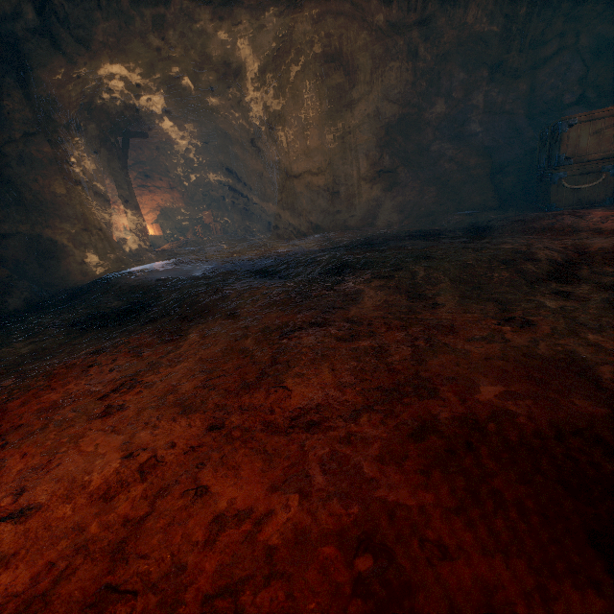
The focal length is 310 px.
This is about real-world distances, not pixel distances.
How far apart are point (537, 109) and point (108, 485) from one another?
12.7 metres

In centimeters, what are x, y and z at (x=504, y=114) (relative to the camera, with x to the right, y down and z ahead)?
(590, -575, 918)

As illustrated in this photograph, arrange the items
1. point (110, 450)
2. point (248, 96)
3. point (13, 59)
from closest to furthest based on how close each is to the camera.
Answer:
point (110, 450)
point (13, 59)
point (248, 96)

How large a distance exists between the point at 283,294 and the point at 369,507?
2.24 metres

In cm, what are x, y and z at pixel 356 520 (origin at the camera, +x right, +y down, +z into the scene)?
(14, 59, 85)

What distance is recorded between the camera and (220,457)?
1176 millimetres

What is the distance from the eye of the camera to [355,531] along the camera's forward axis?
2.75ft

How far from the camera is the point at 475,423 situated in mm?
1153

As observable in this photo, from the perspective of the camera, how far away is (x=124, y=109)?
9.20 m

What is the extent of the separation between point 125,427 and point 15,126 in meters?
7.85

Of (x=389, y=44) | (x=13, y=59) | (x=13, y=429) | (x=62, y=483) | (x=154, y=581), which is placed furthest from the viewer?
(x=389, y=44)

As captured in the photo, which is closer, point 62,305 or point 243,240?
point 62,305

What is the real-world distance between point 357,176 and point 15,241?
8258 mm

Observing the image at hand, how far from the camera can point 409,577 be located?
0.71 metres

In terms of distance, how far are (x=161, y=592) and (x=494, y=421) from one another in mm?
1172

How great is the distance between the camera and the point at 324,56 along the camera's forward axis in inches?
308

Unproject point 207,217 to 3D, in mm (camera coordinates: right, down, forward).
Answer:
(-5041, -4554, 15586)

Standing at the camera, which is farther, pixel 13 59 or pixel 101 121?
pixel 101 121

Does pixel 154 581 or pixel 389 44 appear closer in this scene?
pixel 154 581

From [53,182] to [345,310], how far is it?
7464 millimetres

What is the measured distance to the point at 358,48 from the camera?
7.57 meters

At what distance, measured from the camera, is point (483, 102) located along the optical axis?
9.08m

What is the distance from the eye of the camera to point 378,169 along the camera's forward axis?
897cm
